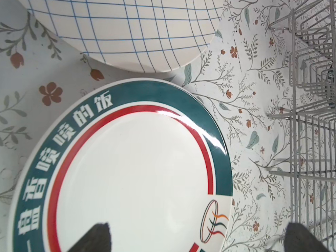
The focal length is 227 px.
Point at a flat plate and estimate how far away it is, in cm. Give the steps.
Location: (124, 185)
Edge pixels: (14, 194), (232, 194)
Span in pixels = 232 - 14 = 218 px
Actual span ~ 19.5 cm
Distance from the camera = focal length * actual span / span in pixels = 227 * 19.5 / 218 = 20.3 cm
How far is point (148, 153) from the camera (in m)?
0.222
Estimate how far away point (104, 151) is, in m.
0.194
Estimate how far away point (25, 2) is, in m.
0.165
